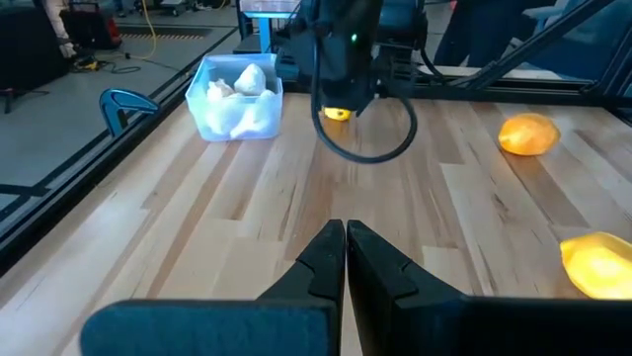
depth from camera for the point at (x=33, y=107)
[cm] 251.8
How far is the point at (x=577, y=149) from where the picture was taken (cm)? 43.8
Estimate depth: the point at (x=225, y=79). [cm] 56.0
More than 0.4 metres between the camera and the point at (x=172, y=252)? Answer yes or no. No
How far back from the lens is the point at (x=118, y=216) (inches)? 12.9
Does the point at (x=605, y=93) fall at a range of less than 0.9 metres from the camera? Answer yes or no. Yes
